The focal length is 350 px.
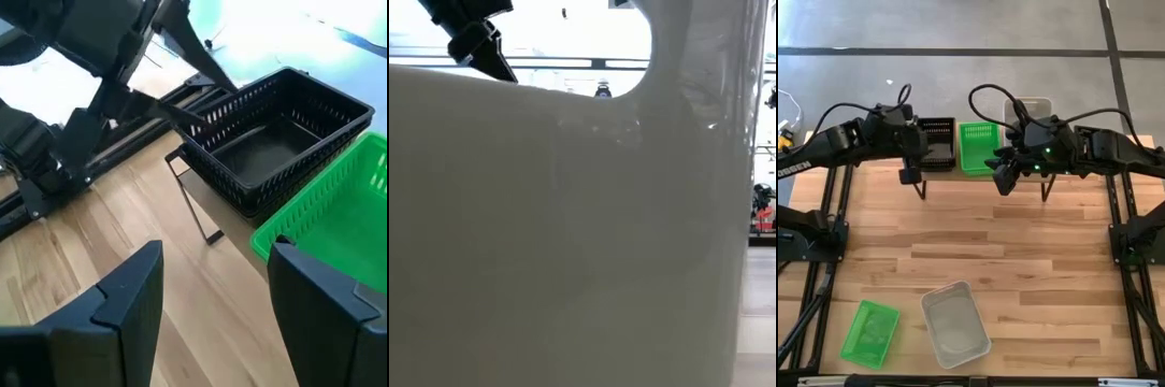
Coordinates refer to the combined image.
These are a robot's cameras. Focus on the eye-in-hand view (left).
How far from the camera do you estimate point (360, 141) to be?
1.019 feet

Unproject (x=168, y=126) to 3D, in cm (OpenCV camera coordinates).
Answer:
(-4.9, -12.9, 67.0)

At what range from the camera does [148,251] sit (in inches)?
3.68

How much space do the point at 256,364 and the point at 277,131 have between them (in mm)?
277

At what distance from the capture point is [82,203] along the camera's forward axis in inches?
24.12

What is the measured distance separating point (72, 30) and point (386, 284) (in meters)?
0.31

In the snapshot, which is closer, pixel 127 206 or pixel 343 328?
pixel 343 328

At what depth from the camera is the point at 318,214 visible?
12.86 inches

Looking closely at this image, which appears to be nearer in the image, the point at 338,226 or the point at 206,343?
the point at 338,226

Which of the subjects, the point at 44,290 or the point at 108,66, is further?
the point at 44,290

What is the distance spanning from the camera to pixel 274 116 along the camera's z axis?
42.9 cm

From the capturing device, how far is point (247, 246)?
343 millimetres

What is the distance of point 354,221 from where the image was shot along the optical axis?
0.33 metres

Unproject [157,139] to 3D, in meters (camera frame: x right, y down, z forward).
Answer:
(-0.069, -0.104, 0.666)

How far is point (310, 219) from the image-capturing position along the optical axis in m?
0.32

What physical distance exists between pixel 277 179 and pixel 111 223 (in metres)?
0.34

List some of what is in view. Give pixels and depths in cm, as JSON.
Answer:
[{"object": "green basket", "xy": [383, 215], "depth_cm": 32.6}, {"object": "black baskets", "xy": [275, 136], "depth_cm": 41.2}]

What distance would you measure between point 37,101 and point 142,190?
417 millimetres
